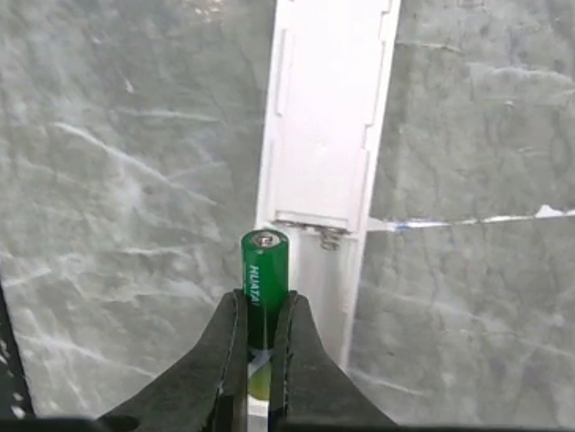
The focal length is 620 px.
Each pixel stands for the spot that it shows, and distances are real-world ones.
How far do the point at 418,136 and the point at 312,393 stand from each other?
0.105 meters

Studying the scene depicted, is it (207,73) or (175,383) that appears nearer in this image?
(175,383)

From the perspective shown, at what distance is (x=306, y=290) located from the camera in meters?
0.189

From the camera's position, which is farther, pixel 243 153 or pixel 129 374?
pixel 129 374

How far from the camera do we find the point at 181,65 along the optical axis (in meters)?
0.176

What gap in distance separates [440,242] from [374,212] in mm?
21

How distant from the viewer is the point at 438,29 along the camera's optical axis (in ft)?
0.543

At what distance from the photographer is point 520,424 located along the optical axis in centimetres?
19.4

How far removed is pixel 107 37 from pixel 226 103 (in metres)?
0.038

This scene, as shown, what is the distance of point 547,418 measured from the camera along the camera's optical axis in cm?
19.2

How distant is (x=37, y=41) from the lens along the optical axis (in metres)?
0.179

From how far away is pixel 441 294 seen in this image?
7.28 inches

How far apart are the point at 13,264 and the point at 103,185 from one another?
0.042 metres

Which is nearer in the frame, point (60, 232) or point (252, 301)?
point (252, 301)

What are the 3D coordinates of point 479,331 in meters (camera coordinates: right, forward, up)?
(0.058, 0.187, -0.035)

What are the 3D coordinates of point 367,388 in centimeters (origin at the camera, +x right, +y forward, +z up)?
(2.6, 19.6, -5.5)

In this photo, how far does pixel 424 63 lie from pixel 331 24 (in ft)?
0.089

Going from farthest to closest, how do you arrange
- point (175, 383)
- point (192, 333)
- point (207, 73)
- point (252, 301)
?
point (192, 333)
point (207, 73)
point (252, 301)
point (175, 383)

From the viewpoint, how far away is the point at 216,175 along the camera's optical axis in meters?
0.183

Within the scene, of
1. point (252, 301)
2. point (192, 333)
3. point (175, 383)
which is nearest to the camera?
point (175, 383)

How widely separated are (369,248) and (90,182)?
0.086m

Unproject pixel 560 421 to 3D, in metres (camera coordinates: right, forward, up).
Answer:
(0.086, 0.192, -0.065)

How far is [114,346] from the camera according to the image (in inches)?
7.97
